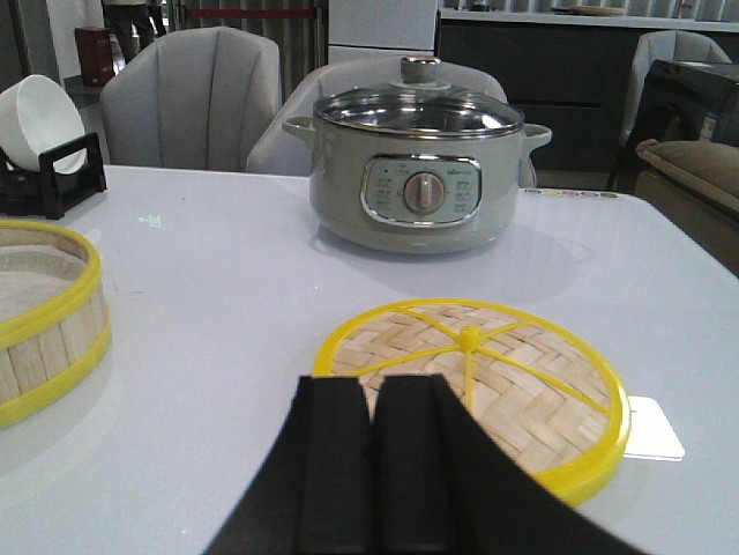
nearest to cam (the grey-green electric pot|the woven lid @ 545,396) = the woven lid
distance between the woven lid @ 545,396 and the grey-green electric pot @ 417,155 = 0.27 m
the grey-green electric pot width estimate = 0.26 m
